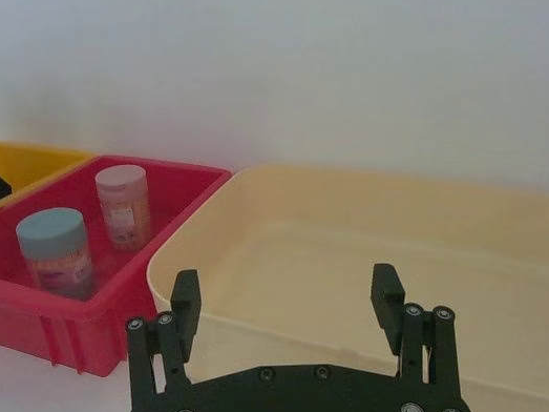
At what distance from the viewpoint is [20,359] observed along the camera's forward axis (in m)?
0.31

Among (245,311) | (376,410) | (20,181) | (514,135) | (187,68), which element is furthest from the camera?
(20,181)

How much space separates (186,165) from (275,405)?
0.39m

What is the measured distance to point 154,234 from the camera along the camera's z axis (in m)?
0.46

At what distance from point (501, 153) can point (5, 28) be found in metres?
0.58

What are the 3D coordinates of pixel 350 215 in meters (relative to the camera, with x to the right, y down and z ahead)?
(0.084, 0.011, 0.459)

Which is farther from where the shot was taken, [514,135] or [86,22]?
[86,22]

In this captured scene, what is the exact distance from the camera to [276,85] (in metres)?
0.43

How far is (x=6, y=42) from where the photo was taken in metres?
0.49

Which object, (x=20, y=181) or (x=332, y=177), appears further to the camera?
(x=20, y=181)

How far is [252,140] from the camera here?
470mm

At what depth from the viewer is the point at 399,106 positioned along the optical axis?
16.10 inches

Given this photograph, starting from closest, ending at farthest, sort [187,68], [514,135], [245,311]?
[245,311]
[514,135]
[187,68]

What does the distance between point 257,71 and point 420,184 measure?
0.20 m

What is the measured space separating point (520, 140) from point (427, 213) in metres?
0.11

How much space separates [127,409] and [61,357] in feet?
0.22

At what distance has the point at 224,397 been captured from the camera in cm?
11.1

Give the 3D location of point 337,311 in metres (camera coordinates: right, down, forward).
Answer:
(0.055, 0.092, 0.366)

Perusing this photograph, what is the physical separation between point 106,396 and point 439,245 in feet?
1.10

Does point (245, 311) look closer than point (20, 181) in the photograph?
Yes

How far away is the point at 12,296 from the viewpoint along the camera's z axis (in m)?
0.27

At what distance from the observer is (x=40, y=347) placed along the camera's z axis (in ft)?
1.00

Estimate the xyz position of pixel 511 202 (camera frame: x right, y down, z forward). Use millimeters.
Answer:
(225, -4, 392)
